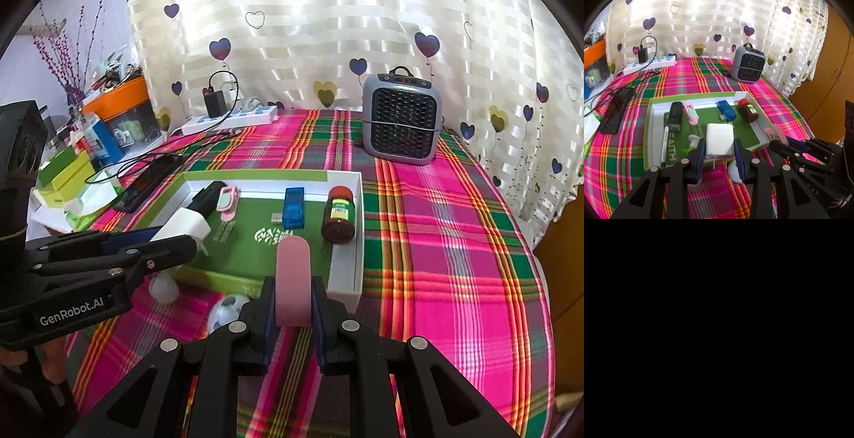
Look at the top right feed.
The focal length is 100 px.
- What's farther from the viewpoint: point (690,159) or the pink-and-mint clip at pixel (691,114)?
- The pink-and-mint clip at pixel (691,114).
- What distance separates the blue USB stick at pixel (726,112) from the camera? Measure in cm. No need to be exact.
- 22 centimetres.
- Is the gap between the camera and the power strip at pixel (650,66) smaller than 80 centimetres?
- Yes.
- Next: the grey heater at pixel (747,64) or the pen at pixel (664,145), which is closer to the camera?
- The pen.
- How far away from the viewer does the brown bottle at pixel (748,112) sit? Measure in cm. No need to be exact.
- 22 centimetres.
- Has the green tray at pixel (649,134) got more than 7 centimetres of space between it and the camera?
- Yes.
